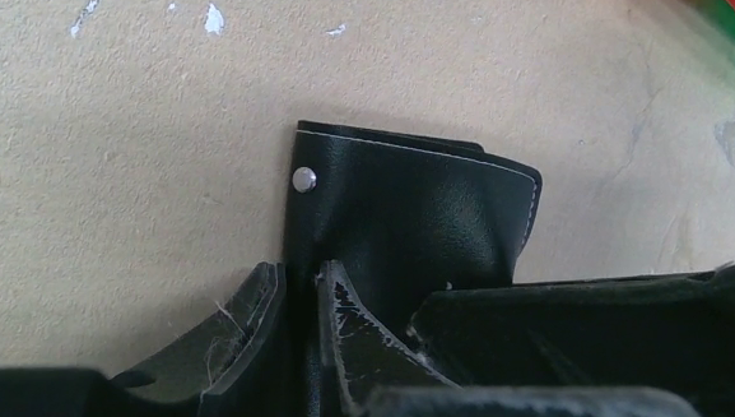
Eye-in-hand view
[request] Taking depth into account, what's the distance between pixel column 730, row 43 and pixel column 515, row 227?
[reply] 18.9 cm
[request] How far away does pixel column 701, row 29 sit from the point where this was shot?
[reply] 26.1 cm
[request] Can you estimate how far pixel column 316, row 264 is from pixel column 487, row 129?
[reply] 8.3 cm
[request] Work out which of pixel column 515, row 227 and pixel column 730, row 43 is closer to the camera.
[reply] pixel column 515, row 227
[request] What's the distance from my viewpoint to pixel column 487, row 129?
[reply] 19.4 cm
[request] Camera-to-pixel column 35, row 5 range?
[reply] 11.4 cm
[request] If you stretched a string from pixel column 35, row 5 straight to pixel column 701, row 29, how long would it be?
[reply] 27.5 cm
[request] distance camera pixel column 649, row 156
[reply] 25.0 cm
